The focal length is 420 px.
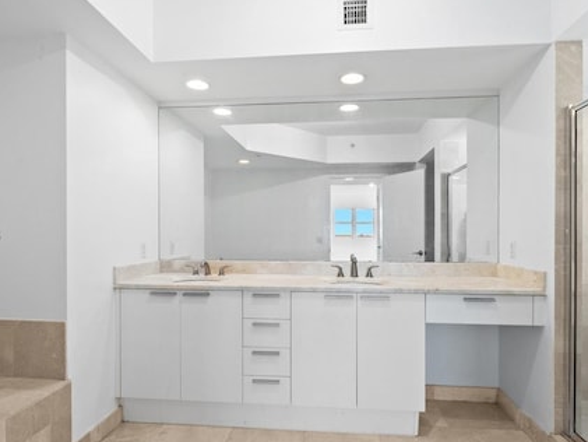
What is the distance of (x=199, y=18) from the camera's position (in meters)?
2.37

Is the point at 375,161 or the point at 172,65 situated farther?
the point at 375,161

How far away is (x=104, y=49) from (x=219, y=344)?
1.77 meters

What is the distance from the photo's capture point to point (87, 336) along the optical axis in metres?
2.19

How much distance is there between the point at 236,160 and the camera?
3217 mm

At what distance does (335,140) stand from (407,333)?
4.79ft

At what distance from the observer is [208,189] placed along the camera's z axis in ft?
10.5

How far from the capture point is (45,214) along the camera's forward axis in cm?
201

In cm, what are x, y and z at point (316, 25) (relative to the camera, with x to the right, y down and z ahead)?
(11, -104, 232)

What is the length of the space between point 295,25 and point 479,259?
1.97 metres

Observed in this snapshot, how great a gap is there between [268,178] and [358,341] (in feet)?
4.54

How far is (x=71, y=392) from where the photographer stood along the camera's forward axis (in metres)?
2.02

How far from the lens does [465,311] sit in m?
2.43

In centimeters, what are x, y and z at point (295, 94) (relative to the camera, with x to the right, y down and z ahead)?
(0, -88, 300)

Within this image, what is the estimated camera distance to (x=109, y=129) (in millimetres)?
2420

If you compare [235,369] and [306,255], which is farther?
[306,255]

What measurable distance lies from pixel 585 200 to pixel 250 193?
6.71 feet

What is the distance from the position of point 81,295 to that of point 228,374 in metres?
0.95

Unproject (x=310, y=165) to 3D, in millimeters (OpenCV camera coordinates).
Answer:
(117, -409, 3186)

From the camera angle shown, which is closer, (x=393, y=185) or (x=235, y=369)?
(x=235, y=369)

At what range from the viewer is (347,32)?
2.30 meters
